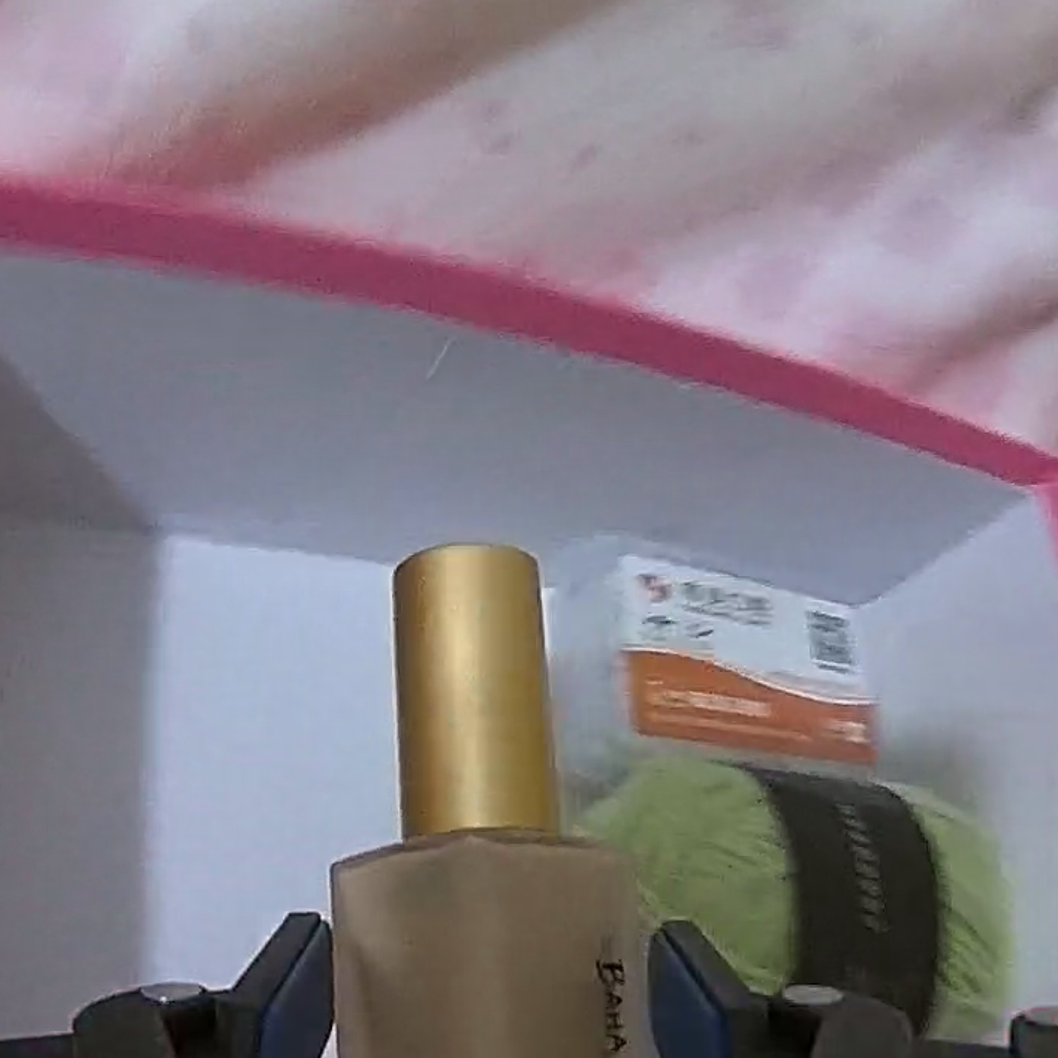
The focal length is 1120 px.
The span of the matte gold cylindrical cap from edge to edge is 2.1 centimeters.
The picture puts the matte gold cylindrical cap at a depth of 15.6 centimeters.
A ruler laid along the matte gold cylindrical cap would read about 4.0 centimeters.
